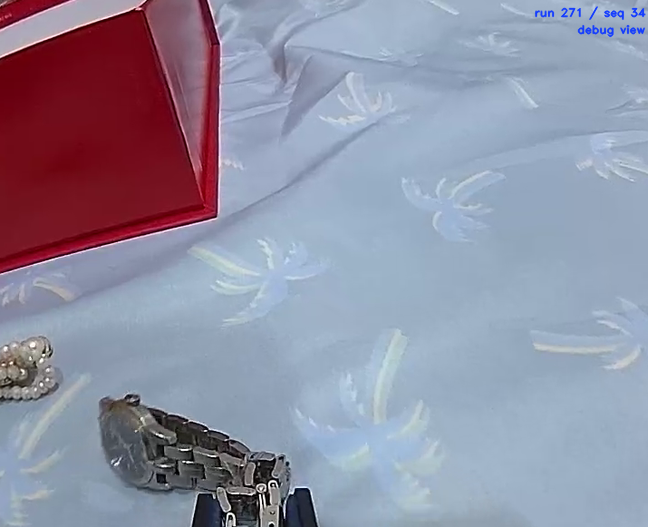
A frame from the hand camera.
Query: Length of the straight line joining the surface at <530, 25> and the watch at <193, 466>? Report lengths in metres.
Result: 0.41 meters.
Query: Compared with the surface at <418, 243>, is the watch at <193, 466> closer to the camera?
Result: Yes.
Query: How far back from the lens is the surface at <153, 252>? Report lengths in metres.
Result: 0.22 meters.
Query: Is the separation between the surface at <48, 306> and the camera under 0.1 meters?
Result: No.
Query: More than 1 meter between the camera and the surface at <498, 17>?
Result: No.
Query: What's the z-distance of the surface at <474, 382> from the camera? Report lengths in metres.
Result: 0.15 meters.
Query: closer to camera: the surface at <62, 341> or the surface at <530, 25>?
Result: The surface at <62, 341>.
